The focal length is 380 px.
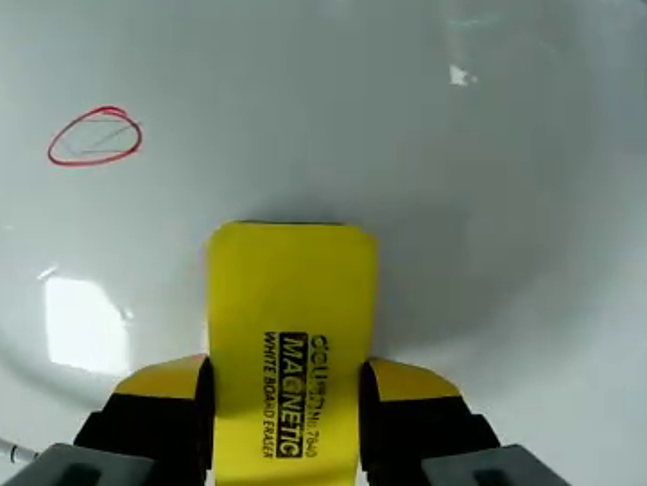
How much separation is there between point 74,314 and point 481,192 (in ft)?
0.566

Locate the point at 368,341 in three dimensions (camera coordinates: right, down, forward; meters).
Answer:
(0.014, 0.030, 0.110)

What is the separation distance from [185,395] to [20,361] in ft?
0.353

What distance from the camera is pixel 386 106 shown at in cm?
13.9

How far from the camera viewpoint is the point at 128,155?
0.127 m

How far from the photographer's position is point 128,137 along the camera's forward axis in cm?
12.7

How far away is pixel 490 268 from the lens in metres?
0.147

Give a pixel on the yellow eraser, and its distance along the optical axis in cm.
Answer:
(293, 298), 10.4 cm

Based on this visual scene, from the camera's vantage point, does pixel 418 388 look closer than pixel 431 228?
Yes

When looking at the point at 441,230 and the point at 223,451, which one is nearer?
the point at 223,451

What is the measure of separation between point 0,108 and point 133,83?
2.86 inches

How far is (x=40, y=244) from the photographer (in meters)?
0.124

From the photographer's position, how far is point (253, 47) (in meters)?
0.131

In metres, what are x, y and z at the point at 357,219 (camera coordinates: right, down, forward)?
(0.013, -0.008, 0.139)

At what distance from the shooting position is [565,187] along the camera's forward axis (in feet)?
0.496

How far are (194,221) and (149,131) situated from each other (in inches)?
1.54

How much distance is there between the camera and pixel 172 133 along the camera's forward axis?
0.129 metres
